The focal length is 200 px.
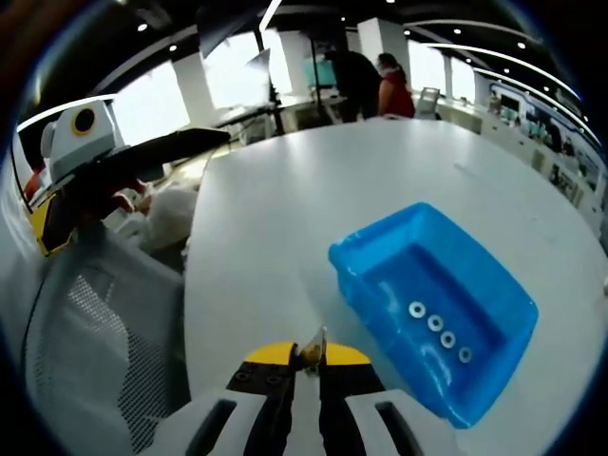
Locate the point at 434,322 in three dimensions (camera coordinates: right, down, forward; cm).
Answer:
(11.4, 6.9, 14.3)

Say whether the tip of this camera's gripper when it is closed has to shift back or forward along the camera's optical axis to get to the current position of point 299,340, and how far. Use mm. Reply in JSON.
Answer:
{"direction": "forward", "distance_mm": 33}

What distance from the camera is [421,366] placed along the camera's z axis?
0.092 meters

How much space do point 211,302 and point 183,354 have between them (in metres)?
0.070

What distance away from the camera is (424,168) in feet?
1.134

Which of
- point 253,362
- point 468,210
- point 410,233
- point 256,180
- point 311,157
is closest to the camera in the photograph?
point 253,362

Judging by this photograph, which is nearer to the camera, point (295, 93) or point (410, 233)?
point (410, 233)

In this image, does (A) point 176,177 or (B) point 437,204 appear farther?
(A) point 176,177

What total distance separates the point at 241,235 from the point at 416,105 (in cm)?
176.3

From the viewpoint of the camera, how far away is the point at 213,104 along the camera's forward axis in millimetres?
2789

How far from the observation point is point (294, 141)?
0.554 meters

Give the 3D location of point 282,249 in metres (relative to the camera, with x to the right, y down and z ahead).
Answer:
(-0.028, 0.006, 0.238)

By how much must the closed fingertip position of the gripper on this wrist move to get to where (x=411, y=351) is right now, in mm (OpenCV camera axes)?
(60, 4, -27)

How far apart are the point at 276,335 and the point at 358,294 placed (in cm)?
8.0

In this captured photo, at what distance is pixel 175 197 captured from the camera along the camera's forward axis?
25.16 inches

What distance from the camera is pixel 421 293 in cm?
16.7

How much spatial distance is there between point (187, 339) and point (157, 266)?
0.328ft

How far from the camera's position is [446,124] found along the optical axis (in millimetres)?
671

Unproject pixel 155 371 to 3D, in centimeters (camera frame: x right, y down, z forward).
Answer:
(-15.1, 12.7, 12.8)

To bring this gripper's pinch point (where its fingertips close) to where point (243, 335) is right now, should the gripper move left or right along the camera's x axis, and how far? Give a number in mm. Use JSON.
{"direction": "left", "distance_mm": 62}

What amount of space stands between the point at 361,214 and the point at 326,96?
7.136ft

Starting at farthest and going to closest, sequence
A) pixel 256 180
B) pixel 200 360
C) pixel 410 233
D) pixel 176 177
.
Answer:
pixel 176 177 → pixel 256 180 → pixel 410 233 → pixel 200 360

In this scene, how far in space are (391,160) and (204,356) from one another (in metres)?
0.464

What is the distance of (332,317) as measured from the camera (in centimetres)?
17.0

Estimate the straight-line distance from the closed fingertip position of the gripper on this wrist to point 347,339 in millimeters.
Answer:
45

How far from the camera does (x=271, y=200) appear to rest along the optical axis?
12.58 inches

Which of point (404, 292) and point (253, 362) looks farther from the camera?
point (404, 292)
